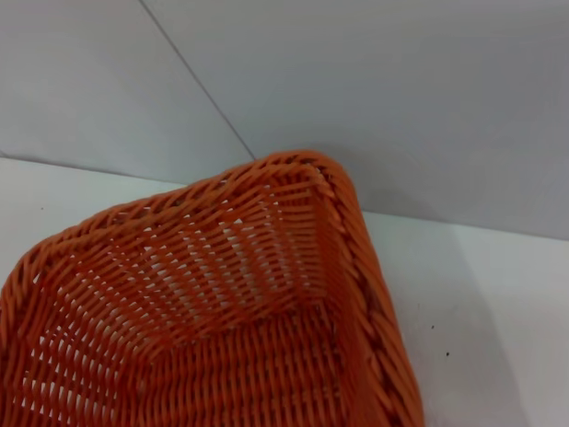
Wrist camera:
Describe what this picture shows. An empty-looking orange woven basket sits on a white surface in front of a plain pale backdrop.
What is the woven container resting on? A white surface
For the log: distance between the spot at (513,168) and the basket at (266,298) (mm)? 149 millimetres.
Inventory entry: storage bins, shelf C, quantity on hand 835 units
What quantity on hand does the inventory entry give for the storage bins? 835 units
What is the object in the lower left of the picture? An orange woven basket
